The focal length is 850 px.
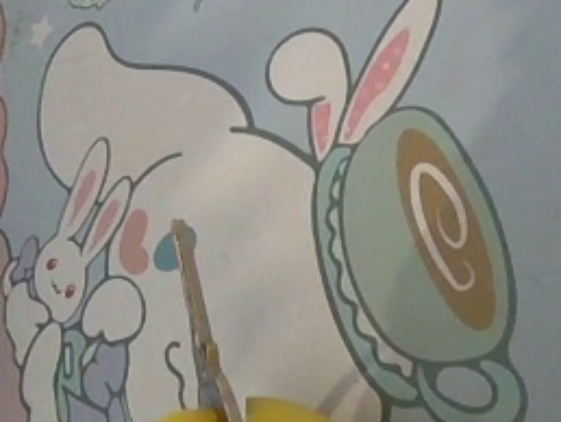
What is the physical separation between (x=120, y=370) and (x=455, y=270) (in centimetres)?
5.2

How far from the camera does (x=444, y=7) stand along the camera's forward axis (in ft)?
0.33

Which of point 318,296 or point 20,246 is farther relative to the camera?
point 20,246

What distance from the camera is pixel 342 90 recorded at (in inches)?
4.23

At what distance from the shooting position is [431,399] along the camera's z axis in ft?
0.31

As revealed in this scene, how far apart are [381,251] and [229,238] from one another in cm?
2.3

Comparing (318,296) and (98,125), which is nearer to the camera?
(318,296)

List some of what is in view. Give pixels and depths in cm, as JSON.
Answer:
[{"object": "key", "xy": [201, 316], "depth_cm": 11.2}]

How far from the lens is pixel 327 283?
103mm

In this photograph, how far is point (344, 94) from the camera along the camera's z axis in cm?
10.7

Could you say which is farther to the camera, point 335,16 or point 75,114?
point 75,114

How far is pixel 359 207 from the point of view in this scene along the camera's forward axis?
0.10 m

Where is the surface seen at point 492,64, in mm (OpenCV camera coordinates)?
(24, -17, 96)

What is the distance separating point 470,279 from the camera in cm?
9.3

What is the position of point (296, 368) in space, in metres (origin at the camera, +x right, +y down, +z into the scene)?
(0.002, 0.019, 0.104)

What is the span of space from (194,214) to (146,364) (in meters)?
0.02

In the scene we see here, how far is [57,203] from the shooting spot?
13.7 centimetres

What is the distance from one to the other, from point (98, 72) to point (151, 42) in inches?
0.47
